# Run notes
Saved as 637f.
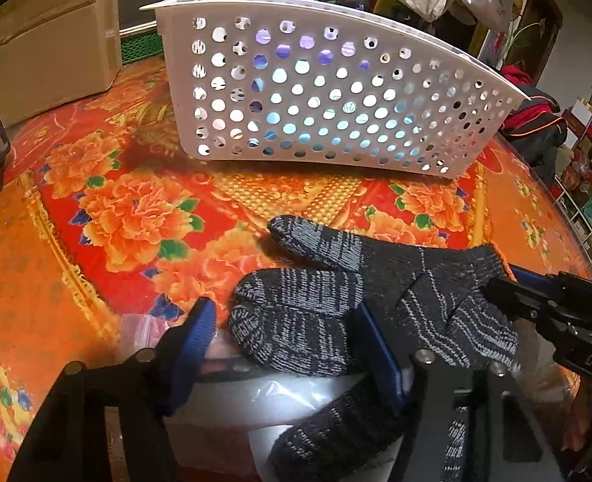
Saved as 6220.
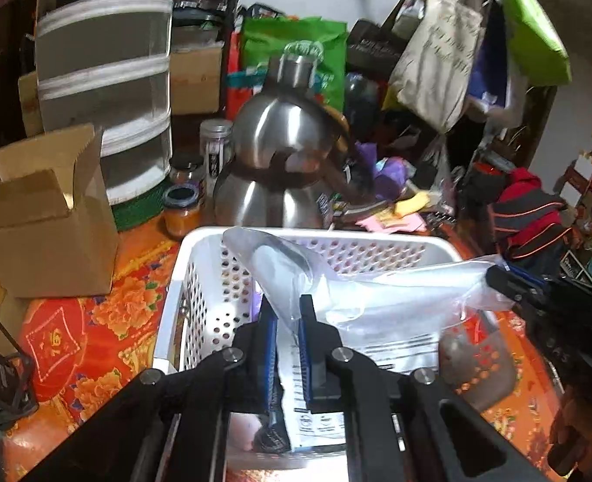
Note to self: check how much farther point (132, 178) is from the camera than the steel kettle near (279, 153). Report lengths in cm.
~10.5 centimeters
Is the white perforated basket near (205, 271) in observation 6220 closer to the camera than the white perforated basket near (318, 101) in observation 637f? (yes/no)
no
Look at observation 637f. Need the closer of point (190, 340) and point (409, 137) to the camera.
point (190, 340)
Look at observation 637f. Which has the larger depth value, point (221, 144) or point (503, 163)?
point (503, 163)
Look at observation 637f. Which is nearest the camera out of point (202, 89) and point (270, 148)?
point (202, 89)
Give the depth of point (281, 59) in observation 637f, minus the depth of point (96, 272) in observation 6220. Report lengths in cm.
-14.5 centimeters
